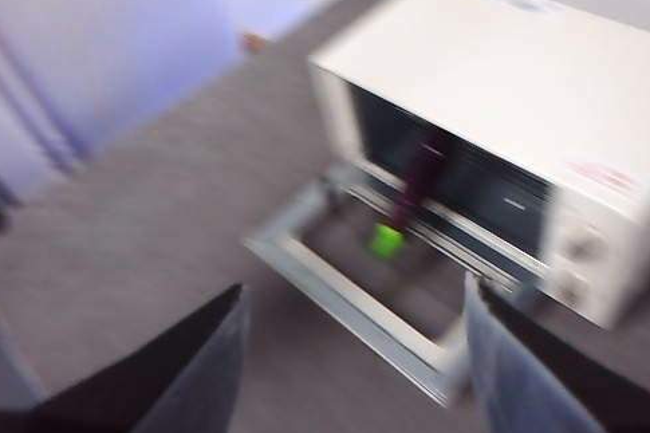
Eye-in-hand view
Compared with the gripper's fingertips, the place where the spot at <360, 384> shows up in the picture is lower.
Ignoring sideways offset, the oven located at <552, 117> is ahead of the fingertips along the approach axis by 38.3 cm.
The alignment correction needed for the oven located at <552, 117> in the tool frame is 16.3 cm right and 6.3 cm down.
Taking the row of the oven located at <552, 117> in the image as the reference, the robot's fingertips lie below it.
